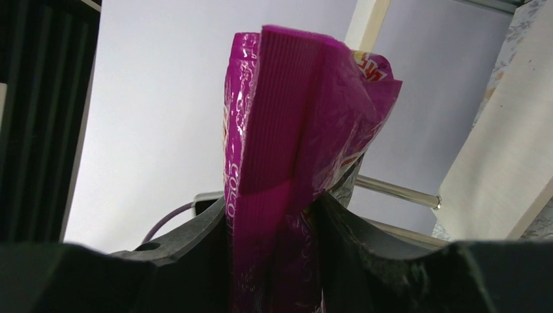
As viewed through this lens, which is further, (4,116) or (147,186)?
(4,116)

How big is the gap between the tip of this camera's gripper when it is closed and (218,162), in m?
0.598

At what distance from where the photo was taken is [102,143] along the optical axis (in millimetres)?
736

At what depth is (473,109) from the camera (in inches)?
26.44

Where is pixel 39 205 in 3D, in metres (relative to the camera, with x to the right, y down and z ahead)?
(-1.850, 0.349, 2.150)

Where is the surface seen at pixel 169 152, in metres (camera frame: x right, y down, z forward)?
(-0.283, -0.020, 0.729)

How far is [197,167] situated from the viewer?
0.732m

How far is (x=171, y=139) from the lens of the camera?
2.376 feet

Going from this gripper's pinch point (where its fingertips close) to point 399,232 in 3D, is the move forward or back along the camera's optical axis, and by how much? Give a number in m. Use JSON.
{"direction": "forward", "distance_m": 0.274}

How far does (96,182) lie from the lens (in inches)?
29.72

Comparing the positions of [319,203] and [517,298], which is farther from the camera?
[319,203]

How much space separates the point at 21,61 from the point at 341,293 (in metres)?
2.341

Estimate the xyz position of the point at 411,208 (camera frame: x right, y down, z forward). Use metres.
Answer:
(0.339, 0.126, 0.718)

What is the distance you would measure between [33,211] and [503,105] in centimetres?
282.8

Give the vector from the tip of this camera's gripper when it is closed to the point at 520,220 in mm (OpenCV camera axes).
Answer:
(326, 63, 226)

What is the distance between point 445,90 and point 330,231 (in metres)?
0.715

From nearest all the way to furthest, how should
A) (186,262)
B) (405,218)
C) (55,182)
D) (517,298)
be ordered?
1. (517,298)
2. (186,262)
3. (405,218)
4. (55,182)

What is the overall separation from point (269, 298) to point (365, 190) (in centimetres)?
64.9

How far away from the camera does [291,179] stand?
0.296 feet

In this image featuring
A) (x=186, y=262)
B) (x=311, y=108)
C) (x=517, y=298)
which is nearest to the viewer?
(x=517, y=298)

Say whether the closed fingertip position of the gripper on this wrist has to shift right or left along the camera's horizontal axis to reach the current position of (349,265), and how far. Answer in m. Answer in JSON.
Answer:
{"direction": "right", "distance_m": 0.018}

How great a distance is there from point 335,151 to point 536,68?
20.13 inches

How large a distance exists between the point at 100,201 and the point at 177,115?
325 mm

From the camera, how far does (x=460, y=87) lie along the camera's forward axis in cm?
66.6

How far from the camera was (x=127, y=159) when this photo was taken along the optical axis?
29.10 inches

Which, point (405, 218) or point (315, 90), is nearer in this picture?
point (315, 90)

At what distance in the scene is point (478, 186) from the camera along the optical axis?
1.540 feet
